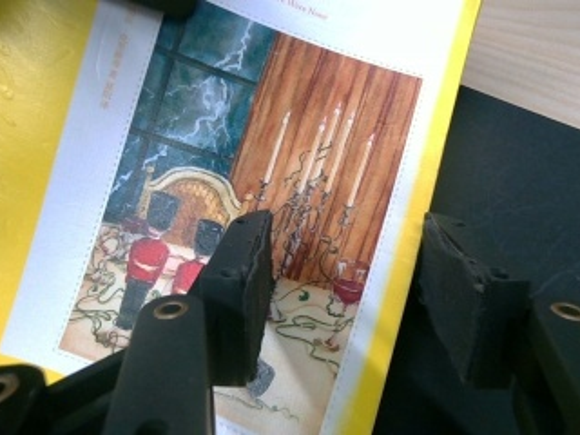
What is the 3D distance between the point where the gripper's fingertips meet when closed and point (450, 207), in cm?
3.3

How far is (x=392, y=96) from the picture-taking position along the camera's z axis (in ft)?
0.328

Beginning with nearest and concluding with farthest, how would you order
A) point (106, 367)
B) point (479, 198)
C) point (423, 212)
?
point (106, 367) → point (423, 212) → point (479, 198)

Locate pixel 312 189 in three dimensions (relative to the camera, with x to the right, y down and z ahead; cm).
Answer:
(0.6, -0.7, 10.0)

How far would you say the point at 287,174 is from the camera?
0.101 meters

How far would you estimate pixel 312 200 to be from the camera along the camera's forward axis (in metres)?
0.099

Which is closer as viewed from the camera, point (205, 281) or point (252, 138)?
point (205, 281)

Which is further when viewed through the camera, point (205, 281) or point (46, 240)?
point (46, 240)

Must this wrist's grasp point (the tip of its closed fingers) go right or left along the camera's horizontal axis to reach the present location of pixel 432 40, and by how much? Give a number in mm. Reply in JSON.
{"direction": "right", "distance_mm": 22}

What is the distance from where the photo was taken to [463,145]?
12.6 centimetres

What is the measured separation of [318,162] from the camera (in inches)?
3.95

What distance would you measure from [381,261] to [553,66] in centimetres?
15.0

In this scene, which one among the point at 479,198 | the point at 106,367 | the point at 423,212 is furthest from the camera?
the point at 479,198

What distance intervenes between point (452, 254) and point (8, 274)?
11.2 cm

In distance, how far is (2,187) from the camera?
110mm

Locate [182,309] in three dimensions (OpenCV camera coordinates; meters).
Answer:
(-0.018, 0.016, 0.068)

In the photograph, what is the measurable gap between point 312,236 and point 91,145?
2.54 inches

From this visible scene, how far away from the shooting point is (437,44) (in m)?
0.101

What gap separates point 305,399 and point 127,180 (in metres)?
0.072

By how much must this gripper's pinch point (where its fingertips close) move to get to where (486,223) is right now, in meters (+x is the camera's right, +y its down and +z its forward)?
(0.043, -0.004, 0.002)

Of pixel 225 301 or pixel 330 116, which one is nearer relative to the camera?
pixel 225 301

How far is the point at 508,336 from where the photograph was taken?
0.218ft

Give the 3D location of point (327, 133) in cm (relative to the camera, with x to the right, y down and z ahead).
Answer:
(1.0, -2.2, 10.1)

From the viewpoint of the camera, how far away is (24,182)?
110 mm

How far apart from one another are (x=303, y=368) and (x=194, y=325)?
42 millimetres

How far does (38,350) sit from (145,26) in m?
0.091

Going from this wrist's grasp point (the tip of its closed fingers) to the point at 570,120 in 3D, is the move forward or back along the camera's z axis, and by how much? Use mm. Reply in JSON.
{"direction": "forward", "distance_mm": 47}
